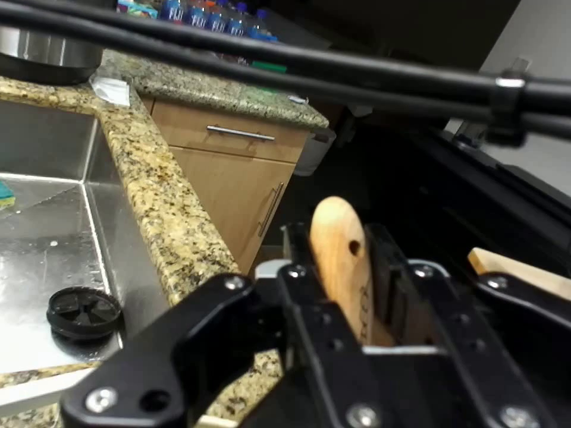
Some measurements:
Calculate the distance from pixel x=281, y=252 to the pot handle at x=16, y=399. Straight line: 202.1 centimeters.
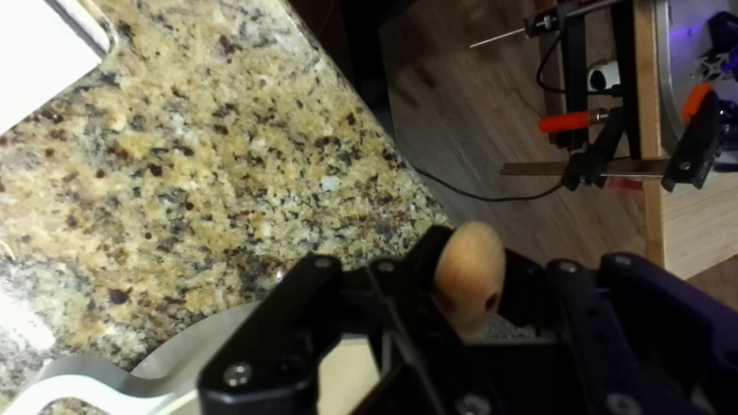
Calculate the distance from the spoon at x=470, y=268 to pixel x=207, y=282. Straight line: 18.6 centimeters.
